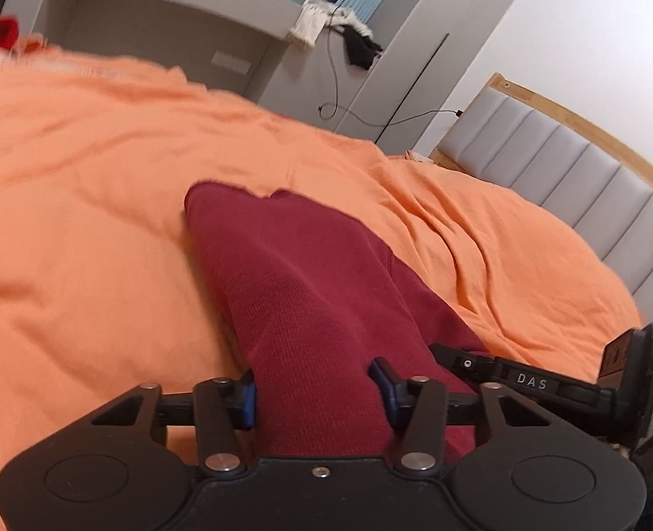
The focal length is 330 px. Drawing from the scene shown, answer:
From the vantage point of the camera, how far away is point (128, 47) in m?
1.384

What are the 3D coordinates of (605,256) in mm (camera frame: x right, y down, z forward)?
(867, -46, 766)

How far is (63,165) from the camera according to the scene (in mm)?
192

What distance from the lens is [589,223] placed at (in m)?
0.823

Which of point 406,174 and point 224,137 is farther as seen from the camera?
point 406,174

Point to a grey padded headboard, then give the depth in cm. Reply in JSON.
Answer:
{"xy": [585, 174], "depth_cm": 85.1}

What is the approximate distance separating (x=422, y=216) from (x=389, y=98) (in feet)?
4.899

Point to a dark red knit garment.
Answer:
[299,281]

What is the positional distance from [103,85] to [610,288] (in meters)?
0.908

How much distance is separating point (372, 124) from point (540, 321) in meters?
1.580

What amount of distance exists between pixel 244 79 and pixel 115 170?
6.399 feet

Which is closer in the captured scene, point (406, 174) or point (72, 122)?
point (72, 122)

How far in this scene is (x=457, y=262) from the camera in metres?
0.420

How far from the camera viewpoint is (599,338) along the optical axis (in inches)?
16.06

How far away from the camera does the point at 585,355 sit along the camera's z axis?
38.6 centimetres

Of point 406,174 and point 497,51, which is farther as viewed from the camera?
point 497,51

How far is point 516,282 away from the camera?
0.490 meters

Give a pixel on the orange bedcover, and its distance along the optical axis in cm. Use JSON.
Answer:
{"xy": [72, 201], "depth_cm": 17.3}

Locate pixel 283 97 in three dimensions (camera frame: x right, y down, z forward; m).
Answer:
(-0.209, -0.841, 1.504)

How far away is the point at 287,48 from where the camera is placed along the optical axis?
53.04 inches

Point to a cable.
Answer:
(330, 51)
